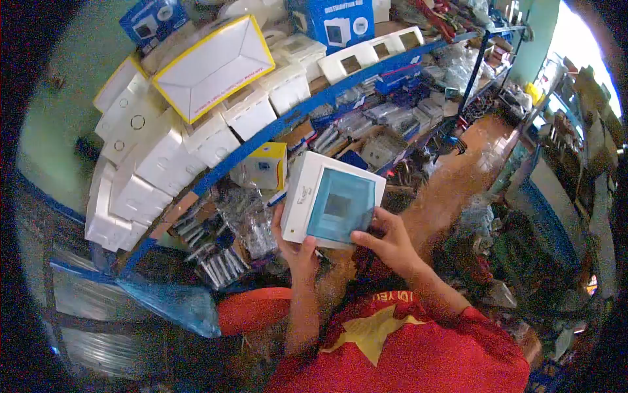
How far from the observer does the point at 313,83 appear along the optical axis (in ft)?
1.13

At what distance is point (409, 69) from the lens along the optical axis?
81.2 cm

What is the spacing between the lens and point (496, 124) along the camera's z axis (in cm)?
147.2

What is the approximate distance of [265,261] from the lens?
0.73m

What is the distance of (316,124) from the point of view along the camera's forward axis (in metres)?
0.79

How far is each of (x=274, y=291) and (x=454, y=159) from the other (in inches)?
65.25

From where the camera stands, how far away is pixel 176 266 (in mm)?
634

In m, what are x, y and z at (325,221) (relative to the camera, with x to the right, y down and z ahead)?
(0.002, 0.040, 0.326)

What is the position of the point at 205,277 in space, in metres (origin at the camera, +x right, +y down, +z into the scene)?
(-0.484, 0.331, 0.672)

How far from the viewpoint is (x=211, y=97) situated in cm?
22.1

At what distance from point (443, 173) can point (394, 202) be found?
52.9 centimetres

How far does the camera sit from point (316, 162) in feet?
0.99

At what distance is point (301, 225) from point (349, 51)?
336 millimetres

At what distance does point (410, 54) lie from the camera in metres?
0.80

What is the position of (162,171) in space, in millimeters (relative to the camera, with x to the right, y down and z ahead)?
(-277, -42, 261)
